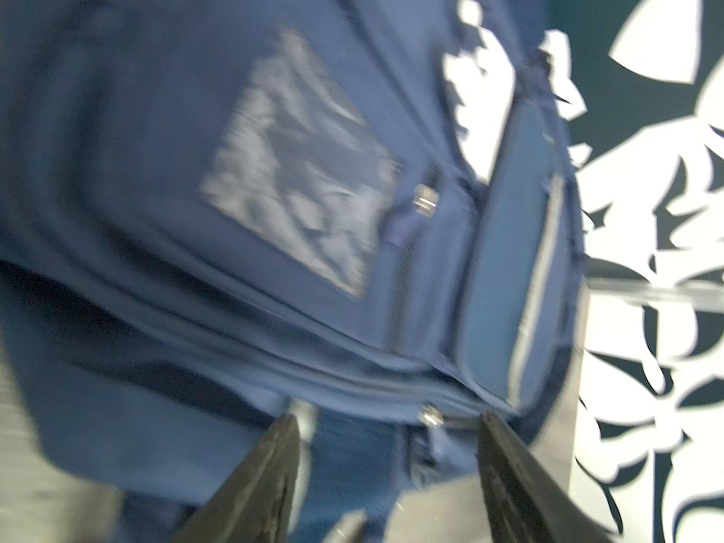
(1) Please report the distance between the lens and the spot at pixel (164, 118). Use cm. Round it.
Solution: 9 cm
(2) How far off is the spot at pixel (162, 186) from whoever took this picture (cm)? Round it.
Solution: 9 cm
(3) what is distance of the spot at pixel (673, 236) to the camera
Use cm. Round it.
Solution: 51 cm
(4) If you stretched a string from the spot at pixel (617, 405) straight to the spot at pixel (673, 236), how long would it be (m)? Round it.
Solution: 0.37 m
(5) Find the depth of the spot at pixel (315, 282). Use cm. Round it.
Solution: 13 cm
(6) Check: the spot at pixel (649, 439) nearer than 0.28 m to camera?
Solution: no
